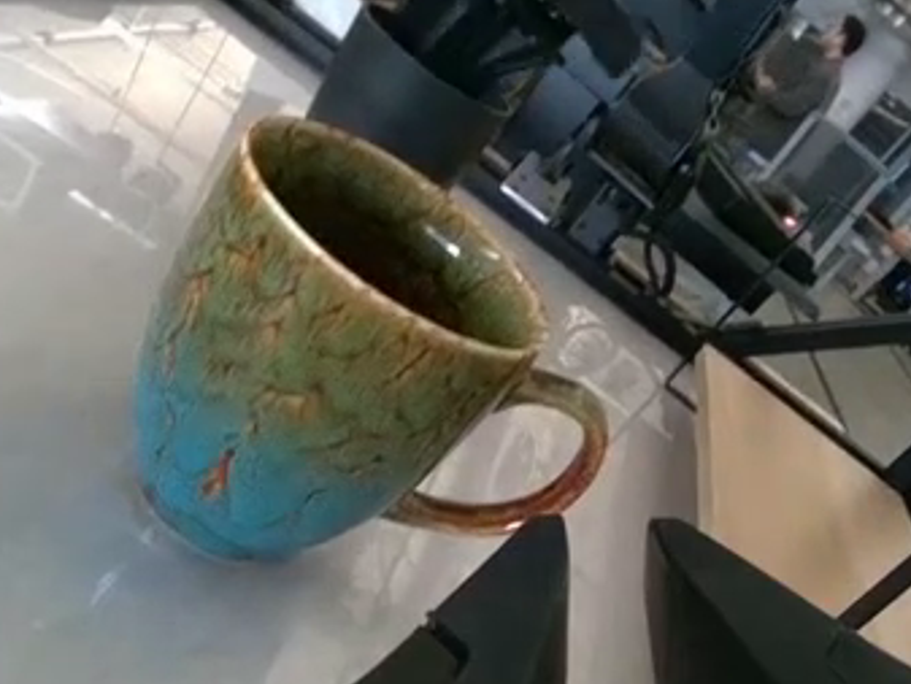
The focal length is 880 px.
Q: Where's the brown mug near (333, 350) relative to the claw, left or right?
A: Left.
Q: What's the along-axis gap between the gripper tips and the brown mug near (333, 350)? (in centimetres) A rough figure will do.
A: Roughly 11 centimeters.
